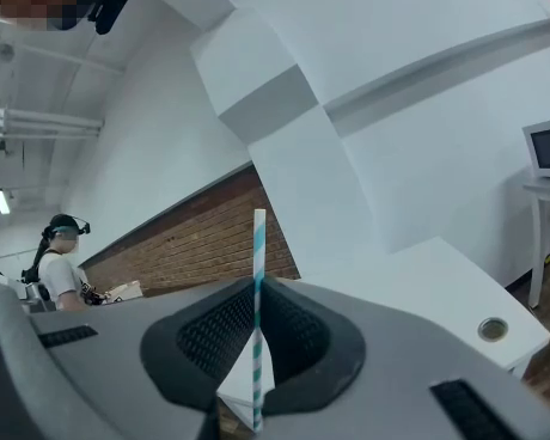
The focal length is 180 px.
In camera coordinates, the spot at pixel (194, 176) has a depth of 1.049 m.
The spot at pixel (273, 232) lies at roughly 1.102 m from the camera.
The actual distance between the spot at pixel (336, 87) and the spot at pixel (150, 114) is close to 1.397 m.
